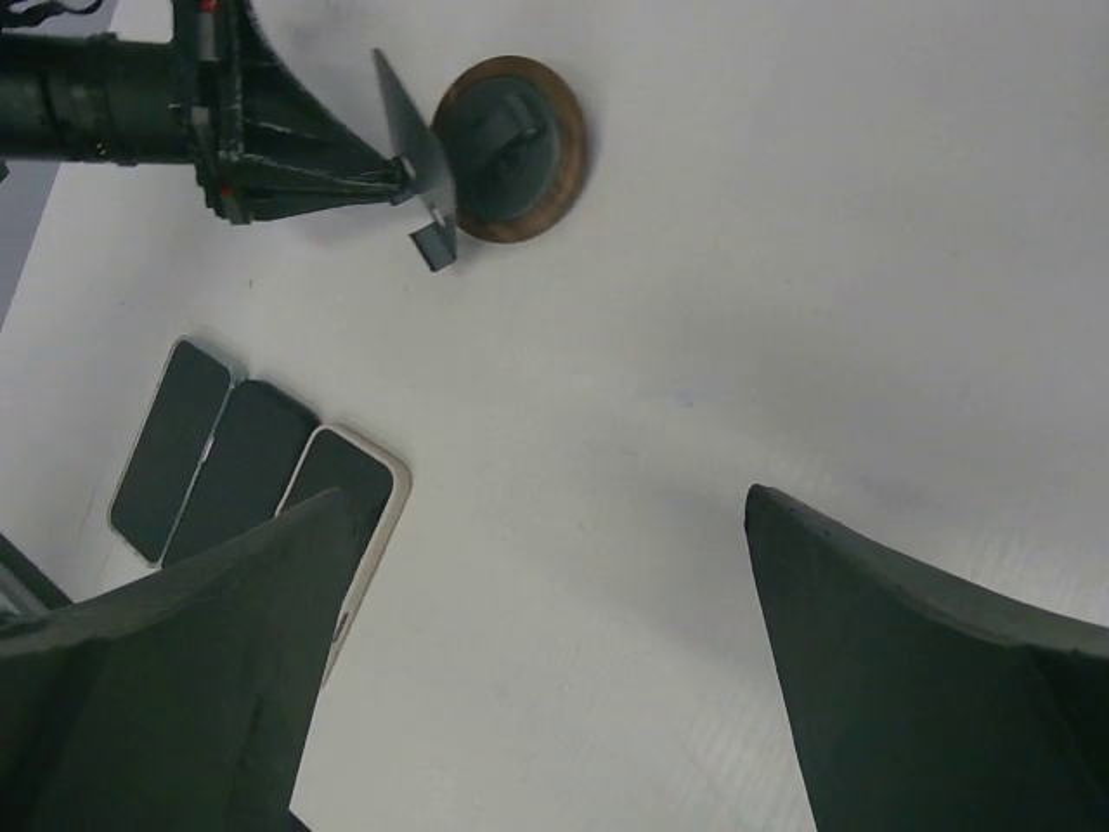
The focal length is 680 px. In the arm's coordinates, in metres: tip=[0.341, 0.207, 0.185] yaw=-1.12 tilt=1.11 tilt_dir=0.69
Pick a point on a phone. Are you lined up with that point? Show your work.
Phone: pixel (198, 382)
Where the gripper would land if it went straight down: (721, 524)
Offset right in the image: about -0.343 m
Offset up in the image: about 0.100 m
Image right, in the arm's axes = (cos(yaw), sin(yaw)) = (cos(-1.12), sin(-1.12)) = (0.436, -0.900)
Image up, in the arm's axes = (-sin(yaw), cos(yaw)) = (0.900, 0.436)
Move = offset right * image right + offset up * image up = -0.343 * (0.436, -0.900) + 0.100 * (0.900, 0.436) = (-0.060, 0.352) m
Goal = tip + move = (0.341, 0.207) + (-0.060, 0.352) = (0.281, 0.559) m
Length of the move = sqrt((-0.060)^2 + 0.352^2) = 0.357 m
Lined up (within 0.02 m)? 0.357 >= 0.02, so no
